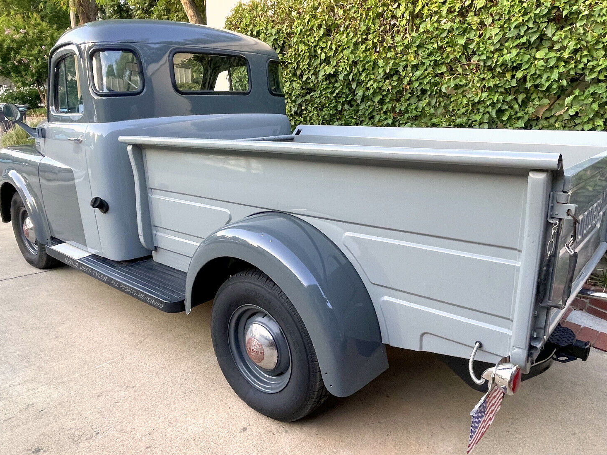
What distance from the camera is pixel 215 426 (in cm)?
232

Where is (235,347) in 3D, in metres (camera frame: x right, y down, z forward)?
(-0.35, 0.62, 2.45)

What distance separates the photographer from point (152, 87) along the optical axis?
3.29 metres

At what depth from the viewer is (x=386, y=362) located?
2.01m

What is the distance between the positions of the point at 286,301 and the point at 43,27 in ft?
62.9

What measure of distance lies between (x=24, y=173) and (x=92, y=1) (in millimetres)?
9020

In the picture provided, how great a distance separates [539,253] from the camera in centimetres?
145

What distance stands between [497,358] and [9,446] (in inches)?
86.5

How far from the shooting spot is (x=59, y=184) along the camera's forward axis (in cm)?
350

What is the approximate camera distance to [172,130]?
11.0ft

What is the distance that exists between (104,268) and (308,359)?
70.6 inches

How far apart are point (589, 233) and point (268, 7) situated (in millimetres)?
4918

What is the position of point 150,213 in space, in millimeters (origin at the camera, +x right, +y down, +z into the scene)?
(-990, -94, 3060)

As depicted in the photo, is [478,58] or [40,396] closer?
[40,396]

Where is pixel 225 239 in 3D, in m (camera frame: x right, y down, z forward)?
(-0.36, 0.06, 2.18)

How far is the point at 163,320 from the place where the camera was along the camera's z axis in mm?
3428

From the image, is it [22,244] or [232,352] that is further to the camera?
[22,244]

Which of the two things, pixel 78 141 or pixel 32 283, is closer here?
pixel 78 141

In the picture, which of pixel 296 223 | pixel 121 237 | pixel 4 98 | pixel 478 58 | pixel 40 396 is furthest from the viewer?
pixel 4 98

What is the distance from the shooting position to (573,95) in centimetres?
335

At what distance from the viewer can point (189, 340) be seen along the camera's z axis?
3.14m

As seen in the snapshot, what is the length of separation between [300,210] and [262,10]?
15.3 ft

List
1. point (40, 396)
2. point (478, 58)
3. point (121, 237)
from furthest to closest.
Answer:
point (478, 58), point (121, 237), point (40, 396)
